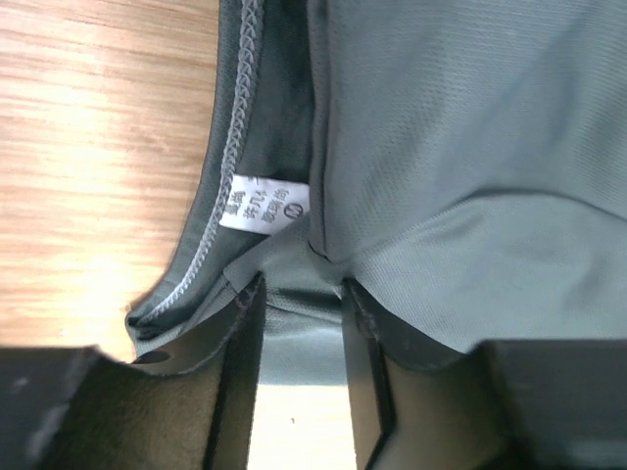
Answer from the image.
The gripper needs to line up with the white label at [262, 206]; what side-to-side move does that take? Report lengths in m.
Left by 0.014 m

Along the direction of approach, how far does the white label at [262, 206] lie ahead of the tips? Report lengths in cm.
0.9 cm

